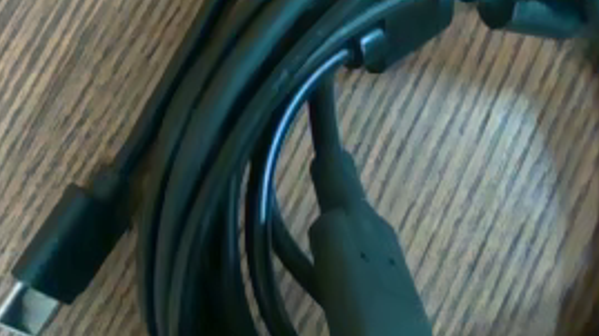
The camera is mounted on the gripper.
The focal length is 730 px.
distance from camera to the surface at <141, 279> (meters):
0.099
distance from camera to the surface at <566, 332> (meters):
0.130
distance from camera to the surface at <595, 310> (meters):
0.131
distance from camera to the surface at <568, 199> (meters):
0.133
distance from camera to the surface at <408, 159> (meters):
0.126
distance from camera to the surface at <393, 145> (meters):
0.125
